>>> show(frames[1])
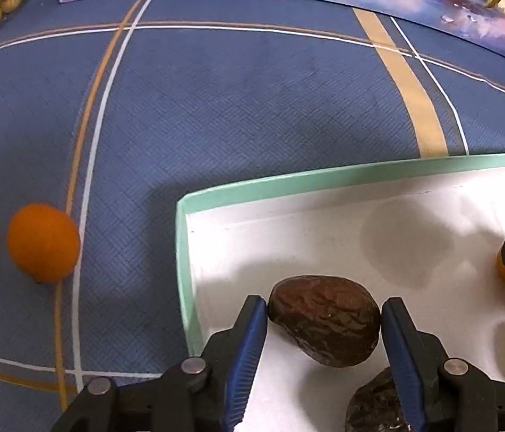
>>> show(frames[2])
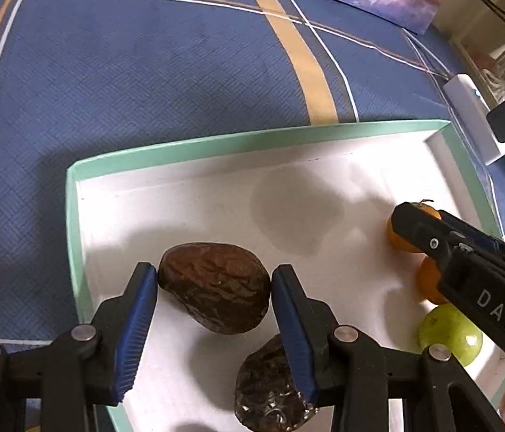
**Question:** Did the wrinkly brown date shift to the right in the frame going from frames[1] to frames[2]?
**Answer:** no

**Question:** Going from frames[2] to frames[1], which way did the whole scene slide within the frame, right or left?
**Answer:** right

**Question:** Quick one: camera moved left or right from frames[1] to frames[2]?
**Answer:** right

